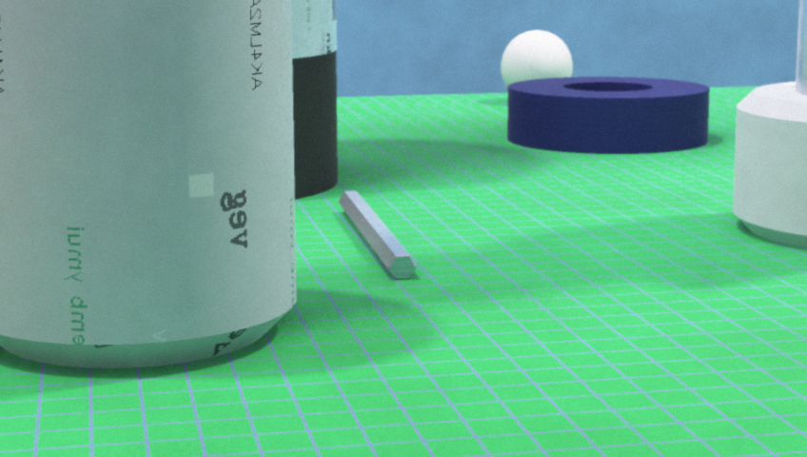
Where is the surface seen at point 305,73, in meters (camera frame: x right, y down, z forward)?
(-0.028, -0.044, 0.438)

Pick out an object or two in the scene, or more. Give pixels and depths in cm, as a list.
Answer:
- ball (536, 58): 65.2 cm

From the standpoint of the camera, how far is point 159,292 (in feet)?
0.882

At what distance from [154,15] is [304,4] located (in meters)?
0.177

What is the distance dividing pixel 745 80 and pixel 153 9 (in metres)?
0.861

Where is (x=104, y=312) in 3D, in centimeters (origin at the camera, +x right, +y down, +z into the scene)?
(-5.2, 1.5, 26.8)

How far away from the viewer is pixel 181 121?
265 mm

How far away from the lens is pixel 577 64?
104.5 centimetres

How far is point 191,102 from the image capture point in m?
0.265

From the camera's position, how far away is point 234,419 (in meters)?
0.248

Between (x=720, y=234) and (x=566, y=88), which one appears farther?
(x=566, y=88)

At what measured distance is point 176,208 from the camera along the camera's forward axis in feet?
0.877

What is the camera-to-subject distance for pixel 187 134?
0.872ft

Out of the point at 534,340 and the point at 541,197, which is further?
the point at 541,197

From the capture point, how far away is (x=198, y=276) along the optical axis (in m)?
0.271

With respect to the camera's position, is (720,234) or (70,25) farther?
(720,234)

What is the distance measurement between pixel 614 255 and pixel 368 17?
0.664m

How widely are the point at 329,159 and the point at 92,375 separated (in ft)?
0.631
